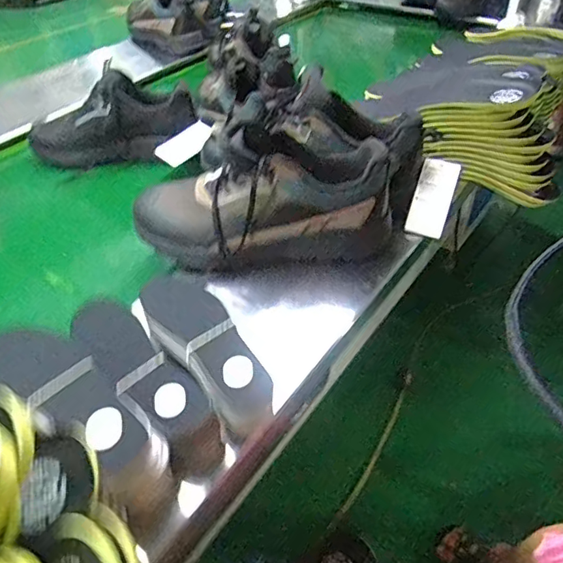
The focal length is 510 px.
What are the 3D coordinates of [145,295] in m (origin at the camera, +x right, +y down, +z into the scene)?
(-0.154, 0.016, 0.572)

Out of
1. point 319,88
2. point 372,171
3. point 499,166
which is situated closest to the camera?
point 372,171

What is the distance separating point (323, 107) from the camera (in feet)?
2.25

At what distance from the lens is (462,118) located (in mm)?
748

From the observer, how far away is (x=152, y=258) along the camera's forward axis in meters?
0.72

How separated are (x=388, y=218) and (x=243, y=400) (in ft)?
1.06

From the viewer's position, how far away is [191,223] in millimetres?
648

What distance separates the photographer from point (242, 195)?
61.9cm

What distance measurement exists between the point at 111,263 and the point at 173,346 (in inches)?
10.77

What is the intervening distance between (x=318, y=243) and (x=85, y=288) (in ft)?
1.08

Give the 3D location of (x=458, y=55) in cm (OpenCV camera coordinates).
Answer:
(44.5, -56.8, 128.5)

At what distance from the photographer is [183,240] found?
650mm

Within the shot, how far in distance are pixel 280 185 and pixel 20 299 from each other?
0.40m

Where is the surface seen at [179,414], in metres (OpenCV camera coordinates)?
(-0.091, 0.120, 0.452)

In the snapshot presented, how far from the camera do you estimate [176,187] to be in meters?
0.68

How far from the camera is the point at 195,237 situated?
2.122 feet

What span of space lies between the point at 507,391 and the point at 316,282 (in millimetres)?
305

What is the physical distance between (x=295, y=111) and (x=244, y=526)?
0.55 m

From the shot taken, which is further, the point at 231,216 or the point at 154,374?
the point at 231,216

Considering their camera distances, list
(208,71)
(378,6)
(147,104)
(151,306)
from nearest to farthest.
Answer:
(151,306) → (147,104) → (208,71) → (378,6)

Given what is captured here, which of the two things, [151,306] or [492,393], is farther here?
[492,393]

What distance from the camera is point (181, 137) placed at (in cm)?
87.7

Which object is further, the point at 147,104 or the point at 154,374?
the point at 147,104
